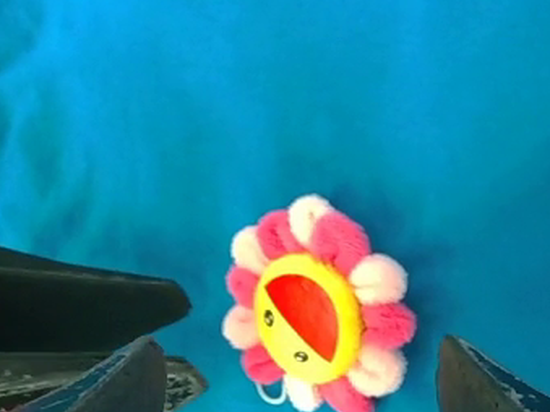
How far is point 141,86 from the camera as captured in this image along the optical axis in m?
0.264

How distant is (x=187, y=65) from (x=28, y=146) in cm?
9.9

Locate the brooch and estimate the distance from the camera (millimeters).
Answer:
[317, 312], 184 millimeters

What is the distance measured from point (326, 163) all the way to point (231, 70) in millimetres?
55

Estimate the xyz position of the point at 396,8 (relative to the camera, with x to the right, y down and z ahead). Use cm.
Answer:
(3.8, -6.1, 20.1)

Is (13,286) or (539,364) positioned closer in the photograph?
(539,364)

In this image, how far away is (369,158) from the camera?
0.661ft

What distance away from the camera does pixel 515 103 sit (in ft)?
0.578

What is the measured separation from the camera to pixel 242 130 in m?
0.233

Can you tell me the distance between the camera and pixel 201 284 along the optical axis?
9.33 inches

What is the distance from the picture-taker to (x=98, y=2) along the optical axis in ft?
0.924

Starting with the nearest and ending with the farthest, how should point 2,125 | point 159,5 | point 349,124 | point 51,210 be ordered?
point 349,124, point 159,5, point 51,210, point 2,125

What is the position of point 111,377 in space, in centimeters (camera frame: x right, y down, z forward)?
(-2.9, 3.1, 11.3)

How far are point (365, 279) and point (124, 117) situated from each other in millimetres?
139

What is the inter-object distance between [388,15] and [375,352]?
0.343 feet

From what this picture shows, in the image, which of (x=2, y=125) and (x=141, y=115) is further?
(x=2, y=125)

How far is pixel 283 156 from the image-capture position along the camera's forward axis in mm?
221

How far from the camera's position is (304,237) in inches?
7.45
